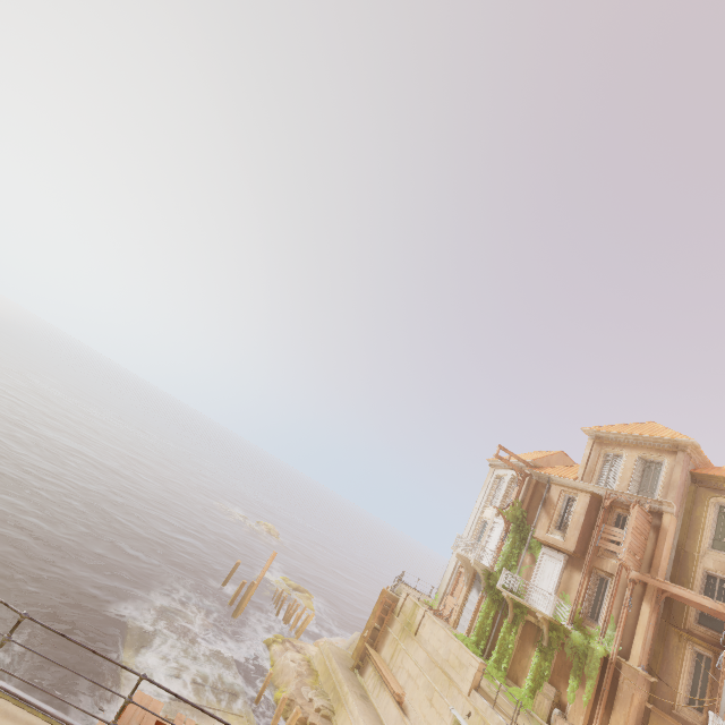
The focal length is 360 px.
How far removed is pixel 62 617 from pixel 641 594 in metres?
31.0

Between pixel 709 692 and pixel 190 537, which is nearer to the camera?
pixel 709 692

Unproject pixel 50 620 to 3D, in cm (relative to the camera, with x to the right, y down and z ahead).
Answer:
(-1643, 1356, 1908)

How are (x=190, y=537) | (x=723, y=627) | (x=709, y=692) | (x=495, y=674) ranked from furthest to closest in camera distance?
(x=190, y=537)
(x=495, y=674)
(x=723, y=627)
(x=709, y=692)

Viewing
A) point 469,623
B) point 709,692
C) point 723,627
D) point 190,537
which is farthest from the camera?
point 190,537

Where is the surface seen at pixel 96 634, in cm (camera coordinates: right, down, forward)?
(-1461, 1498, 1994)

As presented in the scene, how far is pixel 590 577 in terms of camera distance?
21.2m

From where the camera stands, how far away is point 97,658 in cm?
1847

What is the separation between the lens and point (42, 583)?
21312 mm

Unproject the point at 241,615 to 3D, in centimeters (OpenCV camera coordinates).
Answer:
(-1048, 2200, 3150)

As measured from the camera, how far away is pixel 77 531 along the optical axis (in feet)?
95.8

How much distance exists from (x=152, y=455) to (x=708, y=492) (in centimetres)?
8441

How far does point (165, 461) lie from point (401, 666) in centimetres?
7187

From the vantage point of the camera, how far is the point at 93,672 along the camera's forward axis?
56.5 ft

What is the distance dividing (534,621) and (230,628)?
72.2 ft

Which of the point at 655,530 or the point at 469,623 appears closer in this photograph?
the point at 655,530

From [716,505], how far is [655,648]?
27.6ft

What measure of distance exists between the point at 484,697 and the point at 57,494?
3789 cm

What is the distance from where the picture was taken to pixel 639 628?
712 inches

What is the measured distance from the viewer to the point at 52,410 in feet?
208

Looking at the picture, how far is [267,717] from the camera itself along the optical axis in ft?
68.2

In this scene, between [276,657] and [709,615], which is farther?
[276,657]

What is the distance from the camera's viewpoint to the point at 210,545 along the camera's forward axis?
43.8m
